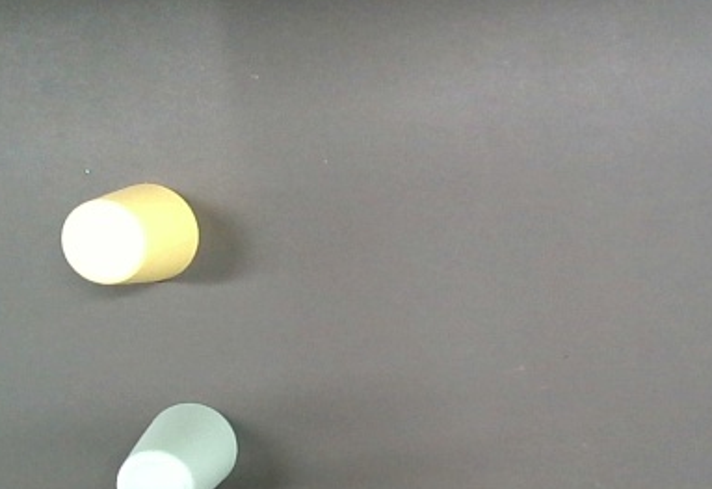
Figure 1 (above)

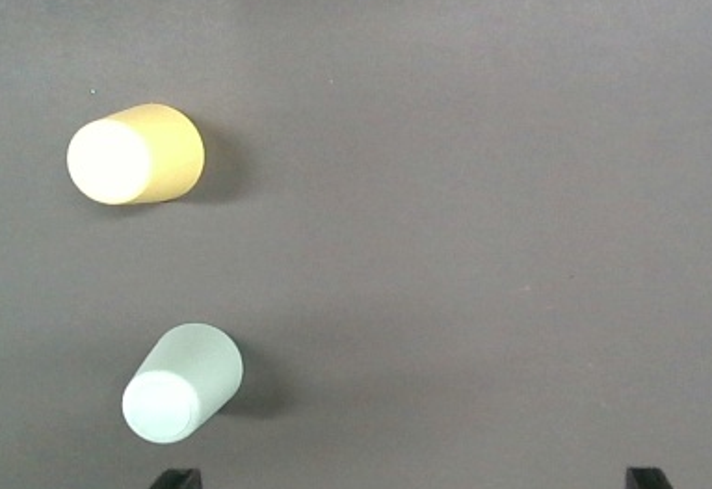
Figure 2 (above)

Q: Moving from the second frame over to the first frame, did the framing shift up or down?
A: up
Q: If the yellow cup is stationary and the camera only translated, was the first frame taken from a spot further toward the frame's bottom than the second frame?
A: no
